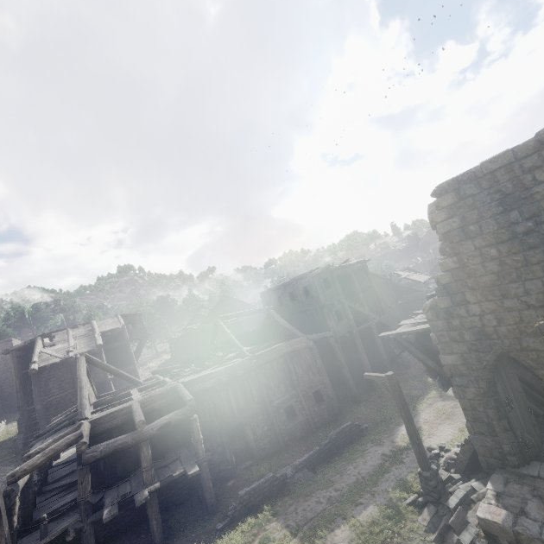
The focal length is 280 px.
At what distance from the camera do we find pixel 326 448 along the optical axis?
49.2 feet

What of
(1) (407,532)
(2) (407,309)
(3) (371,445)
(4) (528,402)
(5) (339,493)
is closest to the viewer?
(1) (407,532)

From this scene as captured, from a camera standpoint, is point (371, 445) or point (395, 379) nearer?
point (395, 379)

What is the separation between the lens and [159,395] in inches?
589

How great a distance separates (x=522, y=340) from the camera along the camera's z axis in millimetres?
8435

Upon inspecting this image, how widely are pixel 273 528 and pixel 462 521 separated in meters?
6.57

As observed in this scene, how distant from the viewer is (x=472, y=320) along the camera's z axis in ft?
30.7

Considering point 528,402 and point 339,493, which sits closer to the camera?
point 528,402

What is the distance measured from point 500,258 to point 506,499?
23.8 ft

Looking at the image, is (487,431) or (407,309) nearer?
(487,431)

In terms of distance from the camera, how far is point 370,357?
85.9 ft

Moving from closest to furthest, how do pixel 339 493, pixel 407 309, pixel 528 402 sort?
1. pixel 528 402
2. pixel 339 493
3. pixel 407 309

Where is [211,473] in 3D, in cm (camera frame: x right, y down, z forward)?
(-330, 1094, 1498)

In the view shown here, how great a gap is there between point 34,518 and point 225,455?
27.7ft

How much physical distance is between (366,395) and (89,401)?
19.5 m

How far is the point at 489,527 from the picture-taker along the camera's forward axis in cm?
794

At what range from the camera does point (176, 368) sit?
22.5 metres

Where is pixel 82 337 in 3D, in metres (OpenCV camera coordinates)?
(-18.53, 6.43, 26.94)

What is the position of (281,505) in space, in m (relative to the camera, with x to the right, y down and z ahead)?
(0.38, 10.08, 11.93)

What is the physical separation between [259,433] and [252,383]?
2.80 m

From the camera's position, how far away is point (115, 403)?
1596 centimetres

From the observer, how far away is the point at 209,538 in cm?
1117

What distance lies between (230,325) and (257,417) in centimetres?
1832
